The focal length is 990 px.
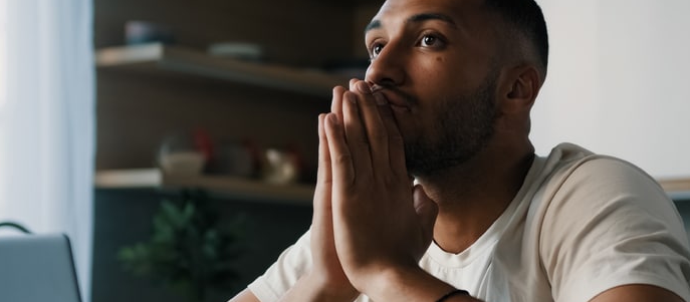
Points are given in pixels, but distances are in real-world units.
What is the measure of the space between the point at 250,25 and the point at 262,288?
232 centimetres

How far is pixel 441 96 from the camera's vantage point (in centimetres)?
137

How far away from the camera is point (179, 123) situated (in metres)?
3.47

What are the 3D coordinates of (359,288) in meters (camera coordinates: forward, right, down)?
(1.17, 0.02, 0.16)

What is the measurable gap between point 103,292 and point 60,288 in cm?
192

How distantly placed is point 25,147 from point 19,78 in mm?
199

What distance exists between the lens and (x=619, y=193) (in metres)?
1.17

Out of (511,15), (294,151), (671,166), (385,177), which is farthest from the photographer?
(294,151)

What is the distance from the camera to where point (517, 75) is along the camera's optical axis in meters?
1.45

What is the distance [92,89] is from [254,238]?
3.33ft

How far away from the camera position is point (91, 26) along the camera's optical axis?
122 inches

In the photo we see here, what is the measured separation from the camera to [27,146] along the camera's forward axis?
284 cm

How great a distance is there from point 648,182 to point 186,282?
1.99 meters

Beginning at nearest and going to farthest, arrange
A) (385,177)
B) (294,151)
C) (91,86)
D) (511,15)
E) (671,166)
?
(385,177), (511,15), (671,166), (91,86), (294,151)

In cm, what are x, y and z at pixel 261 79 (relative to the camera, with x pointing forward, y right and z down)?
(339, -29, -25)

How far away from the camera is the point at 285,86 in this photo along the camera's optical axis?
3.59m

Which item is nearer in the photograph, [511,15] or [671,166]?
[511,15]

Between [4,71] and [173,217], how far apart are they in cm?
65

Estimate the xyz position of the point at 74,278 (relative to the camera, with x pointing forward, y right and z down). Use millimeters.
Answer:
(1334, -366, 173)

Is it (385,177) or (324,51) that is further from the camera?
(324,51)

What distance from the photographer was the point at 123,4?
10.8 feet

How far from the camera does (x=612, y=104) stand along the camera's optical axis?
263 centimetres

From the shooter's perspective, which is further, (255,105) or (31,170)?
(255,105)
